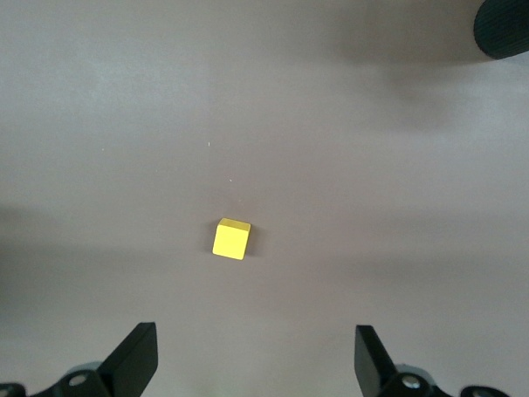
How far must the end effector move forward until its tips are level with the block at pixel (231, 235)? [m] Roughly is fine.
about 0.37 m
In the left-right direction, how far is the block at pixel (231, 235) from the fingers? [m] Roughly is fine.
0.06 m left
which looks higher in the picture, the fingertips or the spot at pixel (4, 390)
the fingertips
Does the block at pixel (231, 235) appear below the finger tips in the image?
no
